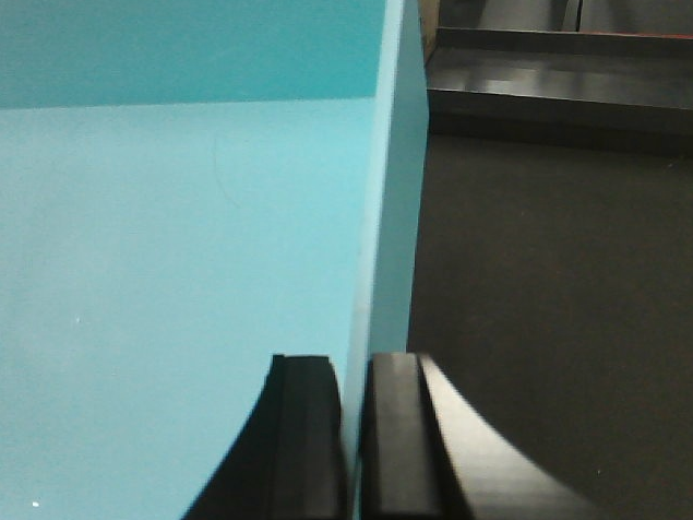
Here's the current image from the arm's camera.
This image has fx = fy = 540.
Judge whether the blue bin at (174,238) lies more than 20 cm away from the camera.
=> Yes.
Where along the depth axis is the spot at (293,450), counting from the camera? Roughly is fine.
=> It's 9 cm away.
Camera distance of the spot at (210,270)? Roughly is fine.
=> Its depth is about 24 cm.
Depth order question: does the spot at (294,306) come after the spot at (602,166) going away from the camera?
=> No.
